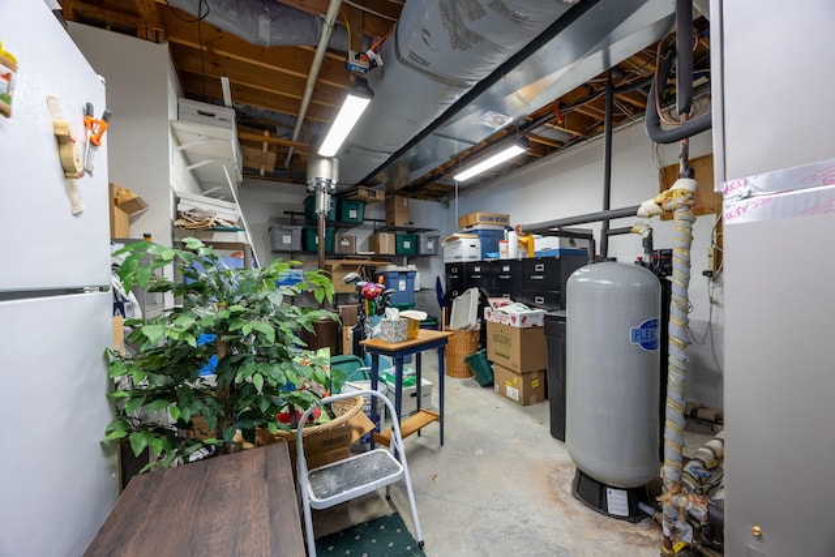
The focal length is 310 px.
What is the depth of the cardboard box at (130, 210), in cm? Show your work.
Opposite edges: (119, 185), (119, 239)
Physical size across the view ≈ 31.4 cm
Size in pixels = 239 - 185 = 54 px
Depth = focal length * physical size / size in pixels = 310 * 31.4 / 54 = 180.3 cm
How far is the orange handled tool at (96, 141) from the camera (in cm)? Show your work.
Opposite edges: (106, 109), (88, 174)
Physical size across the view ≈ 18.9 cm
Size in pixels = sqrt((106 - 88)^2 + (174 - 109)^2) = 67 px
Depth = focal length * physical size / size in pixels = 310 * 18.9 / 67 = 87.4 cm
